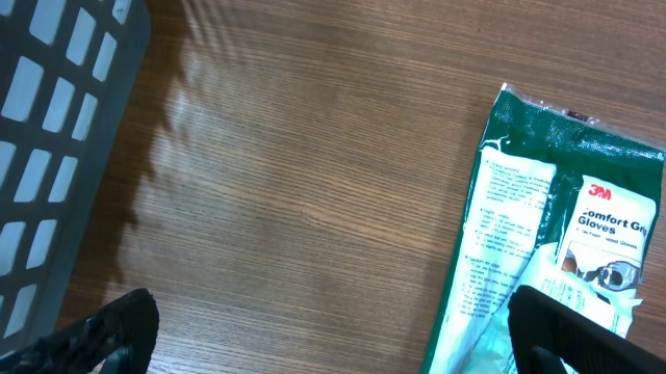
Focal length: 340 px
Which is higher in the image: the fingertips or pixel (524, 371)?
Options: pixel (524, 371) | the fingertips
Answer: the fingertips
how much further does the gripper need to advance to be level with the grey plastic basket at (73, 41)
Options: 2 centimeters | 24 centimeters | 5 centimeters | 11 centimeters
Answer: 11 centimeters
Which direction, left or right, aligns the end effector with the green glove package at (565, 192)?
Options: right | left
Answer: right
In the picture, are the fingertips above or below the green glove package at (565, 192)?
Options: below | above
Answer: below
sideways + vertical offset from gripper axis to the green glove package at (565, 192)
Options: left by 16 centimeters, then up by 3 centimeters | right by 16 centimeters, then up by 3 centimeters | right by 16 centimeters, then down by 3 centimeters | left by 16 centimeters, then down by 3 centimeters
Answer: right by 16 centimeters, then down by 3 centimeters
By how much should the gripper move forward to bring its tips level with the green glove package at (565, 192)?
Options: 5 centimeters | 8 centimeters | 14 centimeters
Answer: 14 centimeters
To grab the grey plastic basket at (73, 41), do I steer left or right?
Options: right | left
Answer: left
